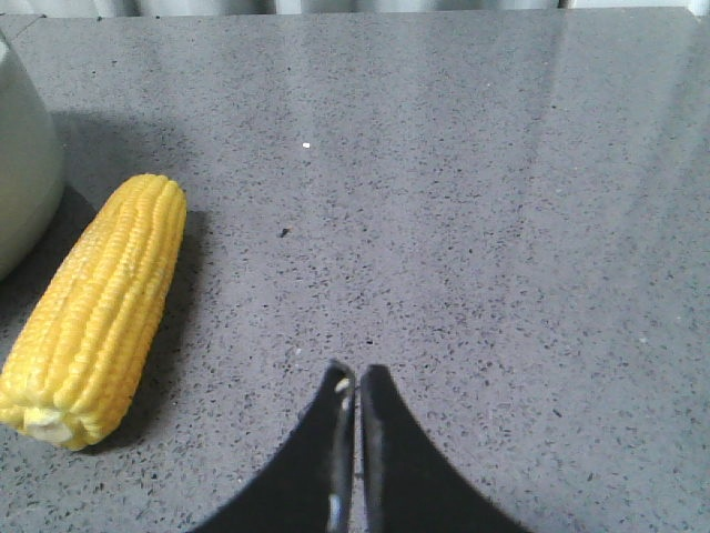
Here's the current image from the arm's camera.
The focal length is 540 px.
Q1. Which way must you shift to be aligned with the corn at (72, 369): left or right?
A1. left

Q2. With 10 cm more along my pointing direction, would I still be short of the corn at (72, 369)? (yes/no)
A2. no

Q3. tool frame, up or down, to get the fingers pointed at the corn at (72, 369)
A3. down

